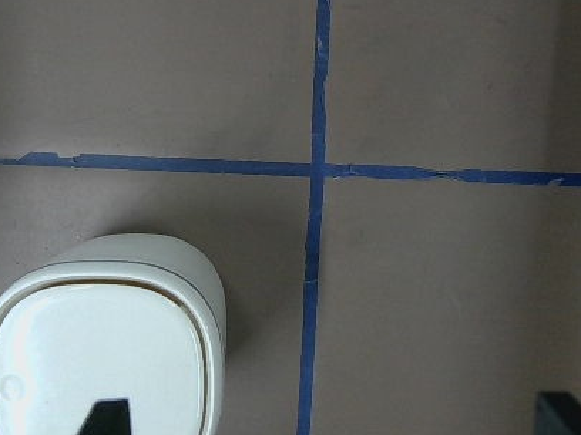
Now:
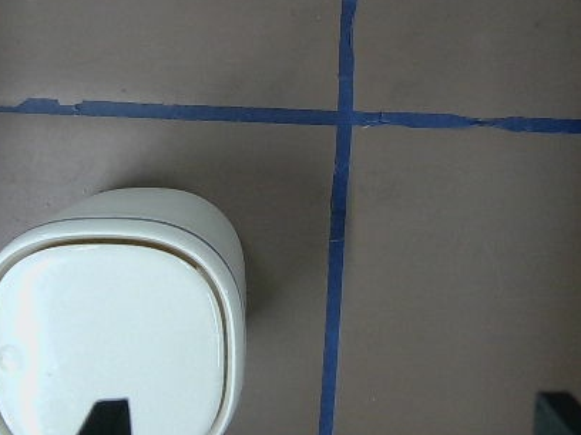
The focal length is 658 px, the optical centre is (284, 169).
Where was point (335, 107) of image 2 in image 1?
[309, 160]
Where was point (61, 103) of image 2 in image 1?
[61, 156]
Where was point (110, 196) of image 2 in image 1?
[103, 241]
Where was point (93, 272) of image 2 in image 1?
[87, 309]
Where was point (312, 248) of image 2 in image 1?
[288, 289]
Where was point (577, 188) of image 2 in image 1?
[529, 234]
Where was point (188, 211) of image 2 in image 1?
[174, 254]
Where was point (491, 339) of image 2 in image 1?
[455, 374]
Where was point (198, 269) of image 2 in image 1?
[182, 307]
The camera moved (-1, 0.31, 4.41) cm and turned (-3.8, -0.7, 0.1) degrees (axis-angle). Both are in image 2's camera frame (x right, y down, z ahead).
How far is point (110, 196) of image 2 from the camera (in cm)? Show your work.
In image 1: (103, 241)
Lens distortion: small
With the camera's turn undone = (103, 241) rotated by (3.8, 0.7, -0.1) degrees = (113, 197)
Shift in x = 113 - 110 = 3 px, too small to triangulate
Depth ≈ 40.6 cm
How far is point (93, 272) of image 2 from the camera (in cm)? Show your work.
In image 1: (87, 309)
Lens distortion: small
With the camera's turn undone = (87, 309) rotated by (3.8, 0.7, -0.1) degrees = (98, 264)
Shift in y = 264 - 272 = -8 px, too small to triangulate
Depth ≈ 30.9 cm
